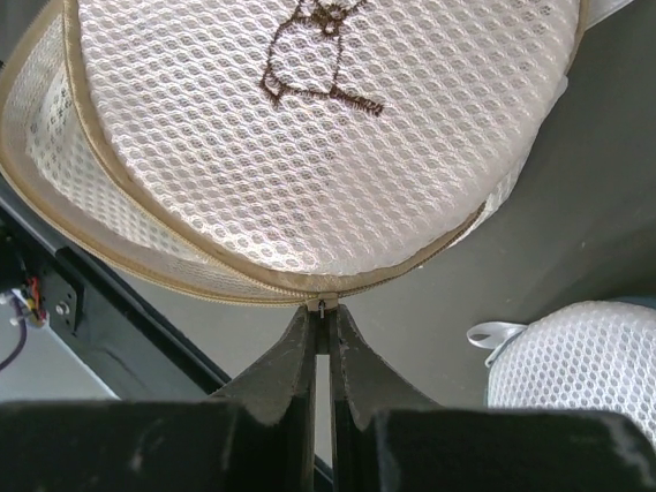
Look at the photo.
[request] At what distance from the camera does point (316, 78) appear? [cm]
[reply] Roughly 13.2 cm.
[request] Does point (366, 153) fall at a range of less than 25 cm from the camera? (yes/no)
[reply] yes
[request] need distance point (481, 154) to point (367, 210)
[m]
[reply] Estimated: 0.035 m.
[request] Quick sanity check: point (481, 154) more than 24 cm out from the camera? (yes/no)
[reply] no
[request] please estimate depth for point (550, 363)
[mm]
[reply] Roughly 189 mm from the viewpoint.
